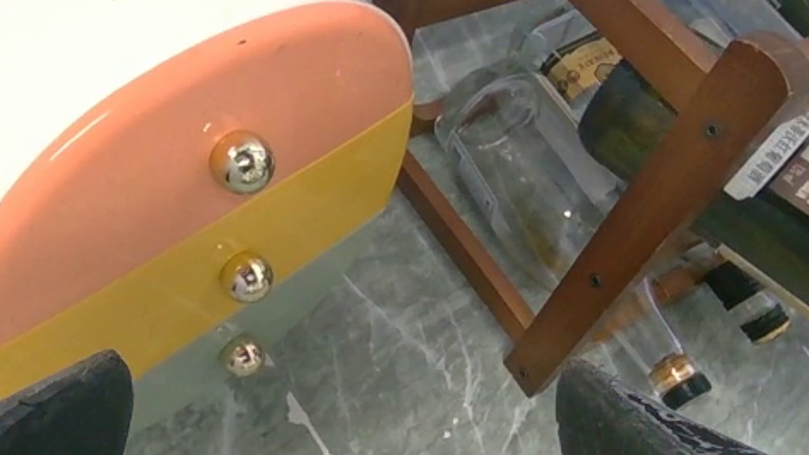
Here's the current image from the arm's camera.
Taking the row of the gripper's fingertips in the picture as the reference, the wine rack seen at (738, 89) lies above it.
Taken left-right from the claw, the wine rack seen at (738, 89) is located 13.7cm right.
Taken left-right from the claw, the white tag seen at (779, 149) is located 16.8cm right.
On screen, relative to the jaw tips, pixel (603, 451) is lower.
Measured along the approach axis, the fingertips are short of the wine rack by 14.2cm.
